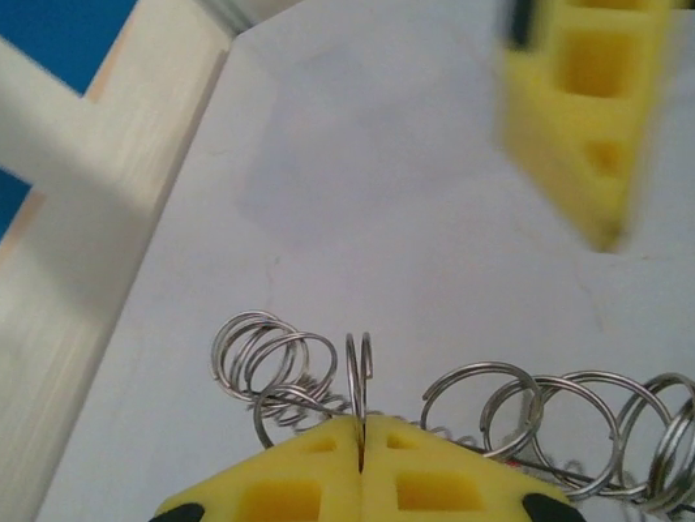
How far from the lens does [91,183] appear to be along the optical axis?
59.5 cm

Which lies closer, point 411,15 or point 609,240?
point 609,240

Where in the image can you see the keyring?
(548, 415)

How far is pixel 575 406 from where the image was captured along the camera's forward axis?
25.4 cm

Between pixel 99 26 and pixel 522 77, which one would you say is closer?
pixel 522 77

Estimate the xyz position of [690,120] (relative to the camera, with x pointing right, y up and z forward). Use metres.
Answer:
(0.197, 0.081, 0.288)

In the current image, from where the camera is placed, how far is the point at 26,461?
19.98 inches

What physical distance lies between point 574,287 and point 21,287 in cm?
51.8

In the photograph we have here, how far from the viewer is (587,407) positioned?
251 millimetres

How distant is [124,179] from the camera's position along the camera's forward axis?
628 mm

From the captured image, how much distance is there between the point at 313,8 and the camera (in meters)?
0.649

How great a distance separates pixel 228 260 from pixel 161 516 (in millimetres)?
442

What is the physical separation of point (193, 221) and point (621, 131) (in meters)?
0.534

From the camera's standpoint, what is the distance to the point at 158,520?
0.061m

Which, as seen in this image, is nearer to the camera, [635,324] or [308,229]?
[635,324]

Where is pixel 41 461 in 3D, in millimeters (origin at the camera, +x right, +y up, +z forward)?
(-308, -201, 517)

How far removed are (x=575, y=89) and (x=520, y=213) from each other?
9.71 inches

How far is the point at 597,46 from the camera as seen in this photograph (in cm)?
8.2
